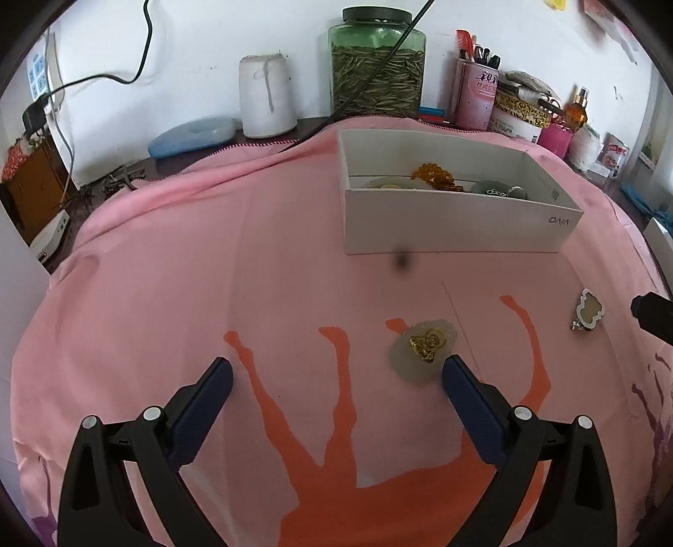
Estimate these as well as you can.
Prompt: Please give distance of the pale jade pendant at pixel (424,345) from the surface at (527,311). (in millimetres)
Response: 77 mm

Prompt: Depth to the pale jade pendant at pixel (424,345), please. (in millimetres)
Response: 121 mm

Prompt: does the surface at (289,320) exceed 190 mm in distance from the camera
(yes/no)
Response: No

